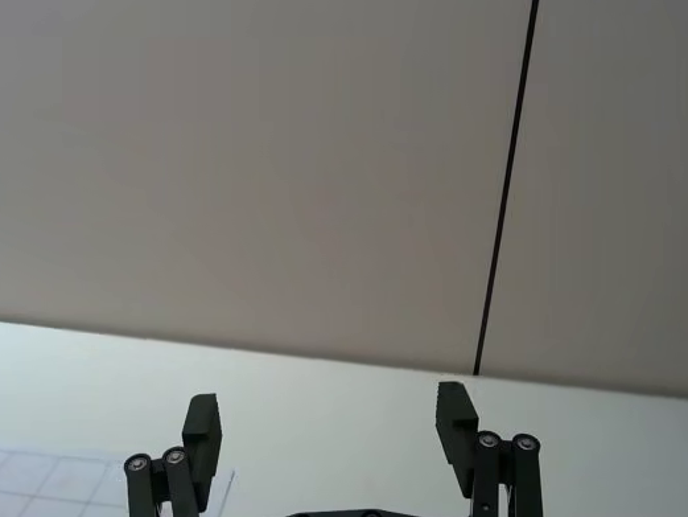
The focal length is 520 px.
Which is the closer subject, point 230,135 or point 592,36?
point 592,36

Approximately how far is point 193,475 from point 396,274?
28.7 cm

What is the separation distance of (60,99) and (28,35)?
48 millimetres

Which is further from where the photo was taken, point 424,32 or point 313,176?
point 313,176

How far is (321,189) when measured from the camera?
388mm

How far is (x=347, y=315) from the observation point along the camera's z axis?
43.8 cm

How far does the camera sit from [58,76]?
1.247 feet

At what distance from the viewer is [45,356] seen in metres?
0.45

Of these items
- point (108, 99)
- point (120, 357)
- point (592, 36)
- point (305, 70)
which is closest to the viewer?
point (592, 36)

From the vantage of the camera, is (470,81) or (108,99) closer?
(470,81)

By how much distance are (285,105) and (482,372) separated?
267 millimetres

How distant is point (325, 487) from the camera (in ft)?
1.15

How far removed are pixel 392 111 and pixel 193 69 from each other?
0.14 metres

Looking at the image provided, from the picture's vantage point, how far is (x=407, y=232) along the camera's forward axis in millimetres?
392

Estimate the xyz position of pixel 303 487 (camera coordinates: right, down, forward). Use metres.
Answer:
(-0.028, 0.156, 0.349)

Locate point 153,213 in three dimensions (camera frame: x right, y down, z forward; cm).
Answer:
(-15.8, -3.7, 42.4)

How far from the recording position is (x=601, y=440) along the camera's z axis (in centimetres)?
38.2

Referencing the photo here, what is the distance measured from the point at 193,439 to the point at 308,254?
0.27 metres

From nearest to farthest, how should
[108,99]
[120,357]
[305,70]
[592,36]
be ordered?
[592,36] < [305,70] < [108,99] < [120,357]

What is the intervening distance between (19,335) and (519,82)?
1.552 feet

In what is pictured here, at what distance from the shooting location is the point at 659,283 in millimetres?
376

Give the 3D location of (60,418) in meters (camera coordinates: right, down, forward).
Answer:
(-0.223, 0.125, 0.390)

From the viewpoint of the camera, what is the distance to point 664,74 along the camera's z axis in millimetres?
315
